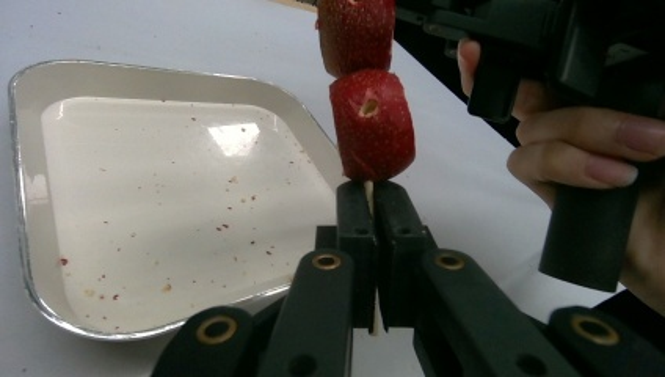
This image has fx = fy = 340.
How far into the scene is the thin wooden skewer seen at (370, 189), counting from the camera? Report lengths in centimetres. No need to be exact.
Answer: 10 cm.
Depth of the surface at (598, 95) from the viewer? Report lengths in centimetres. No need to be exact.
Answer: 12 cm.
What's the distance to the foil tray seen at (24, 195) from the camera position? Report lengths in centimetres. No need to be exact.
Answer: 11 cm.
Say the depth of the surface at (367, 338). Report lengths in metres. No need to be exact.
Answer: 0.15 m.
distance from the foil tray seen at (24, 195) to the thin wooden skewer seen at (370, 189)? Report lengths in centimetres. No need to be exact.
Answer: 12 cm.
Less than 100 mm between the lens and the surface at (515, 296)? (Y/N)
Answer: N.
